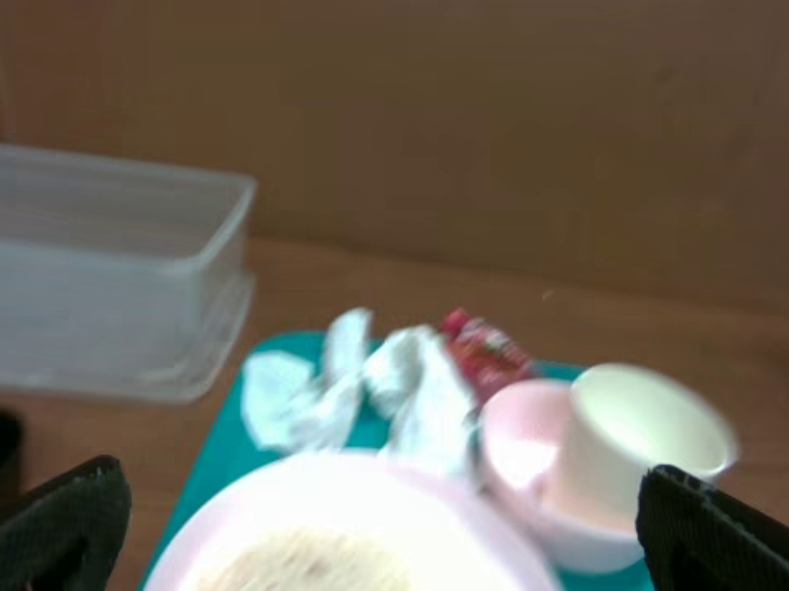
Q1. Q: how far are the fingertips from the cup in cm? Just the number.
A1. 22.8

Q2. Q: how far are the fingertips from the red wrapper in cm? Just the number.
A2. 29.9

